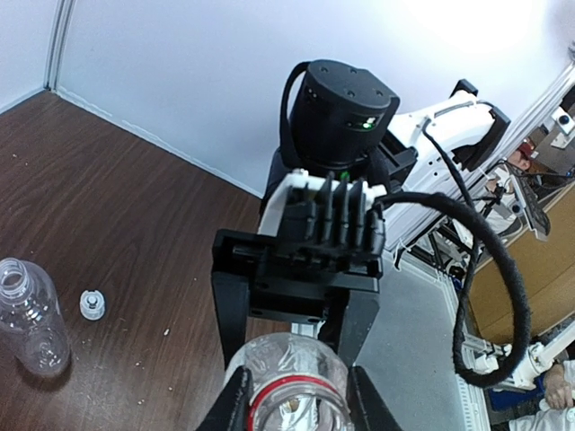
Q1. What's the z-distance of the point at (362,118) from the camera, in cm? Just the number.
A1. 16.6

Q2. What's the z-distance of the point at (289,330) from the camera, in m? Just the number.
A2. 0.463

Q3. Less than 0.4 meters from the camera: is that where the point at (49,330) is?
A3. Yes.

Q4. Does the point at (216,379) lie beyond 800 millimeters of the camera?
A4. No.

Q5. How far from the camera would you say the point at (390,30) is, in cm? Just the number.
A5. 46.1

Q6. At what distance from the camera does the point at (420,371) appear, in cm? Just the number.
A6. 55.0

